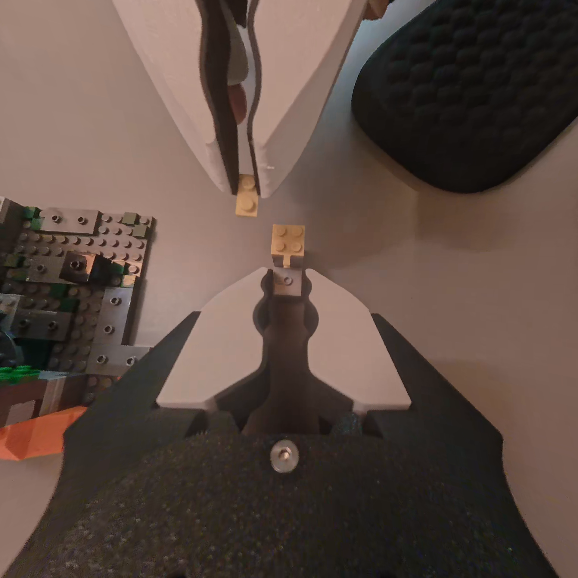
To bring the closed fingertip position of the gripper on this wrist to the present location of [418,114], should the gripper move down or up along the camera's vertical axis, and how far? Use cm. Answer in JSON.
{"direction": "up", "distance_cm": 9.9}

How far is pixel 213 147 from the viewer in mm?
75

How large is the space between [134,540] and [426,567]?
4.5 centimetres

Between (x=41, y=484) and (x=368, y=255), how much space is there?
216 mm

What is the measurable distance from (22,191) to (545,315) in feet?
1.11

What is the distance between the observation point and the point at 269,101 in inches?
2.62

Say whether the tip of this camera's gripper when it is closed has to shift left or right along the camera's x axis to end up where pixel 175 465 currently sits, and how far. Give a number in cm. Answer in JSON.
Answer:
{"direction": "left", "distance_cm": 2.1}

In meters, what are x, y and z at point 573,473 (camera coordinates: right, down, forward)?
(0.145, 0.094, 0.123)

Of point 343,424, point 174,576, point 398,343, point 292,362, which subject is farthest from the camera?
point 292,362

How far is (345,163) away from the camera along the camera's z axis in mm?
165

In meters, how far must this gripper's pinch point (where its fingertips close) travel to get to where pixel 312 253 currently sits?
0.02

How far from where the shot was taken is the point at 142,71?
0.18 metres

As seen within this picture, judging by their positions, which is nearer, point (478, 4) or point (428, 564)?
point (428, 564)

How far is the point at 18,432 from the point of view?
0.10 metres

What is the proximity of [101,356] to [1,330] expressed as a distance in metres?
0.06

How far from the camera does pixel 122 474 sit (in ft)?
0.16

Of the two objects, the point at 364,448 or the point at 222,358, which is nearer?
the point at 364,448

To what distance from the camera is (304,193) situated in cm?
16.1

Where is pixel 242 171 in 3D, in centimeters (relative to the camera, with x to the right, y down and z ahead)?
(-2.9, -7.3, 15.1)

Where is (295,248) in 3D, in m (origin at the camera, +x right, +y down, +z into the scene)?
(0.003, -0.019, 0.116)

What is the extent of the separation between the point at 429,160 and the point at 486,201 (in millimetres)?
47

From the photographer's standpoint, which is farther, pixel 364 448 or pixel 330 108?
pixel 330 108

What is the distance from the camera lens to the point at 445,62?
158 mm

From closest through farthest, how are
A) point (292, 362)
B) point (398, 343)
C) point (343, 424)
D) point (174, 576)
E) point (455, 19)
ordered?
point (174, 576)
point (343, 424)
point (398, 343)
point (292, 362)
point (455, 19)

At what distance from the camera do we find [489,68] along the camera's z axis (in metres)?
0.16

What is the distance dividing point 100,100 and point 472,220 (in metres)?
0.27

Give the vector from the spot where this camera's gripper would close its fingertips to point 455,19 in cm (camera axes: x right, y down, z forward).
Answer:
(11.5, -17.4, 2.1)
